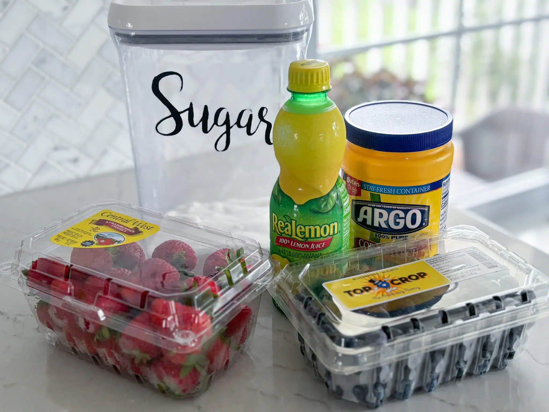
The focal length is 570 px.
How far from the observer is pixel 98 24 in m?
1.08

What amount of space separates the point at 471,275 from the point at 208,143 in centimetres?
42

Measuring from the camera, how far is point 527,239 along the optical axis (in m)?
2.23

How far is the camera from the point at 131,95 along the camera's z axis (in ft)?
2.72

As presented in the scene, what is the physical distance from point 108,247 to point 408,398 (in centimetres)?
38

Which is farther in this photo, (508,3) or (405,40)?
(508,3)

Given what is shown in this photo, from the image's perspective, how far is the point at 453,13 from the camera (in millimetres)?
2461

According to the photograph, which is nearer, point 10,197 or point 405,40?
point 10,197

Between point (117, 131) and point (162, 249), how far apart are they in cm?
56

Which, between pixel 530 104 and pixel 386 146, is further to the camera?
pixel 530 104

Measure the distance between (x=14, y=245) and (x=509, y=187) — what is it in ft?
6.04

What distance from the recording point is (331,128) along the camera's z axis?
65cm

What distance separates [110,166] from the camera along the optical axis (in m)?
1.21

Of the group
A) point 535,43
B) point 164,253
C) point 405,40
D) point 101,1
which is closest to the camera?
point 164,253

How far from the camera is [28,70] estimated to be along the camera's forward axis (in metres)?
1.05

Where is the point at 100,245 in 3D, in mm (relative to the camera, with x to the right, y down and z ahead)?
(-207, 47, 680)

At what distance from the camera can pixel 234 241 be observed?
28.4 inches

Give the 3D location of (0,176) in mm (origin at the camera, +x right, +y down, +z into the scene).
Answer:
(-527, -57, 1100)

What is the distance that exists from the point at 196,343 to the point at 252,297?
0.34ft

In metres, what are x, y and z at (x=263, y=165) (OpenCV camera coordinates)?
(-0.02, -0.06, 0.90)

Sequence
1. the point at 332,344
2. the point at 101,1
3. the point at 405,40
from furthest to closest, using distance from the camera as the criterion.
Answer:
the point at 405,40, the point at 101,1, the point at 332,344

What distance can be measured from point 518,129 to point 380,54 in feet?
2.35

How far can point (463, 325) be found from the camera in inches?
23.0
